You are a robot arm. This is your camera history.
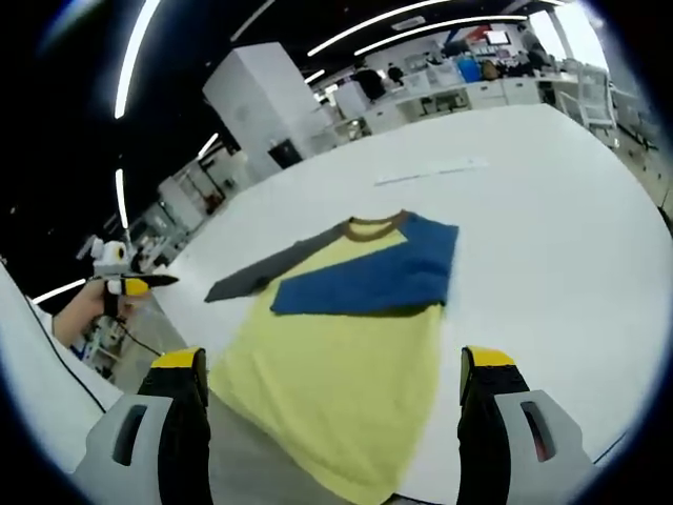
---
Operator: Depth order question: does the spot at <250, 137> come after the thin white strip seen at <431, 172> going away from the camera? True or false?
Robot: True
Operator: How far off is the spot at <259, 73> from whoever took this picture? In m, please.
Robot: About 2.14 m
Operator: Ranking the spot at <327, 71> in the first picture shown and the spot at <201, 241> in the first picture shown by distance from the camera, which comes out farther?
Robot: The spot at <327, 71> in the first picture shown
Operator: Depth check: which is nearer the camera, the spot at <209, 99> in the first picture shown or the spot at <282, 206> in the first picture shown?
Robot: The spot at <282, 206> in the first picture shown
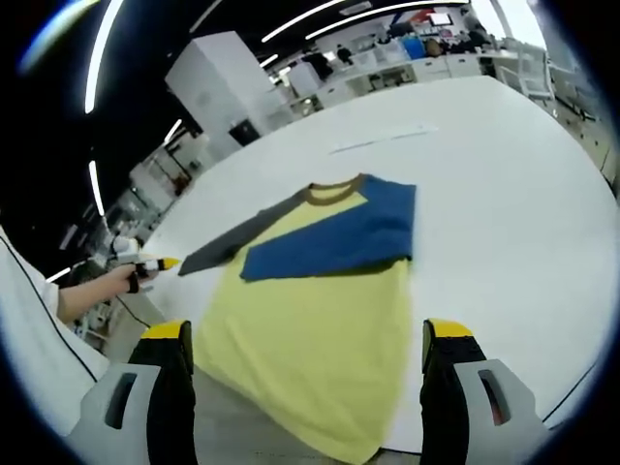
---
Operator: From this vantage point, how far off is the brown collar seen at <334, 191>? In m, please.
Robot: About 0.40 m
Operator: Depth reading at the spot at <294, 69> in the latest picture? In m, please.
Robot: About 1.87 m
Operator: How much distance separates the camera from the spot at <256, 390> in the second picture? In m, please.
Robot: About 0.20 m
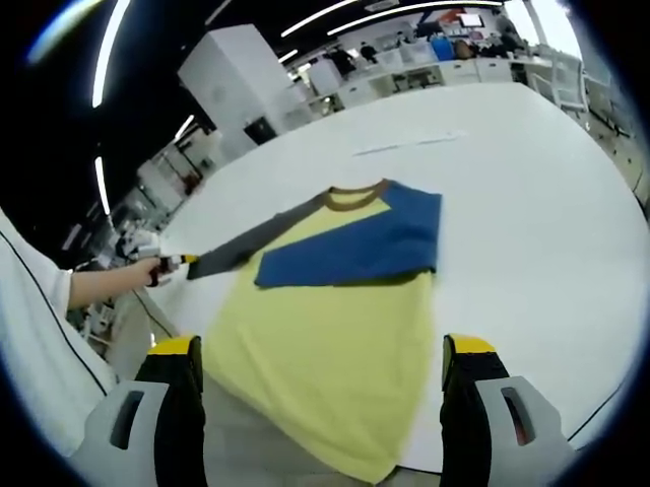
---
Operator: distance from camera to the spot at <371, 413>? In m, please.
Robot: About 0.16 m
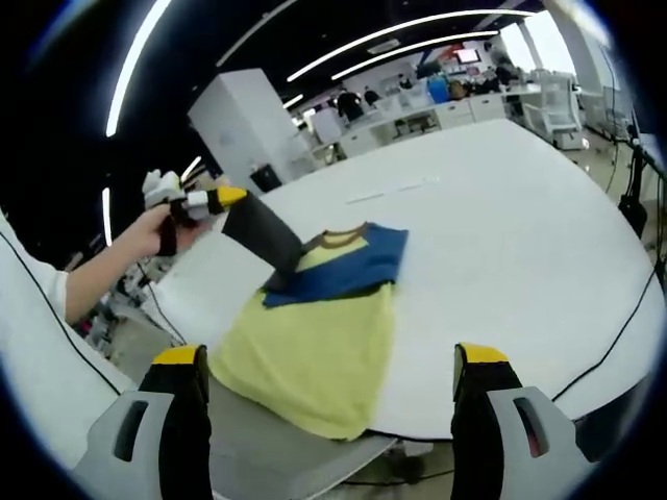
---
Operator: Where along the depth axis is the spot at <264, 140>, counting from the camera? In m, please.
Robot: About 2.72 m
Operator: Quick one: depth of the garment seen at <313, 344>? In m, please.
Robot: About 0.32 m
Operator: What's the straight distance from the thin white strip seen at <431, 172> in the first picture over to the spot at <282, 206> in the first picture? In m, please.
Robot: About 0.57 m
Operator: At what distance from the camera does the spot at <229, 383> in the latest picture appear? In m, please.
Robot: About 0.33 m
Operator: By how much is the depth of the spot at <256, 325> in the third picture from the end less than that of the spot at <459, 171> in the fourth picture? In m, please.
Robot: 0.23 m
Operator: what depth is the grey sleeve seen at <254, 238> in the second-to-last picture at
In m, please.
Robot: About 0.49 m
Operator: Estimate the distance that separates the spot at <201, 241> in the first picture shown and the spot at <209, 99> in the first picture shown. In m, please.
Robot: About 2.92 m
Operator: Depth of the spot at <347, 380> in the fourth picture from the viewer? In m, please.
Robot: About 0.25 m
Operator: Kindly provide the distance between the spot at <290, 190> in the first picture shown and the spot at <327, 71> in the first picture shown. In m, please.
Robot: About 5.99 m
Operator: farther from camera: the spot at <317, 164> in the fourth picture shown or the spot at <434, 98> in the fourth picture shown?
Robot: The spot at <317, 164> in the fourth picture shown
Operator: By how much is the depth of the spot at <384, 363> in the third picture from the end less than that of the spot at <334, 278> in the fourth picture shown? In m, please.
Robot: 0.26 m
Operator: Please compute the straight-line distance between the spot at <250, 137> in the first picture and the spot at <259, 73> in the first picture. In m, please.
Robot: About 1.02 m
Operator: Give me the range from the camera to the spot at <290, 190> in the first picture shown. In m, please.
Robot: About 0.94 m
